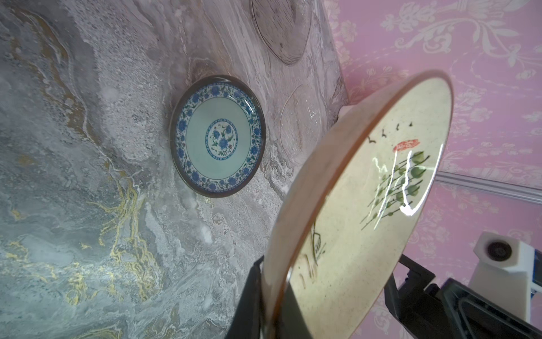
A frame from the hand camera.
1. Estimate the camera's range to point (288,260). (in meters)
0.062 meters.
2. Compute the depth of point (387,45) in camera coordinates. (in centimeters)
44.7 centimeters.
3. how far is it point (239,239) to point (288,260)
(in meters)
0.294 meters.
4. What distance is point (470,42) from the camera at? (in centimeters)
37.5 centimeters.
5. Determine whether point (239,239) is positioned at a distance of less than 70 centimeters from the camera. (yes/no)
Yes.
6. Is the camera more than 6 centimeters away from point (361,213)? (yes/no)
Yes.
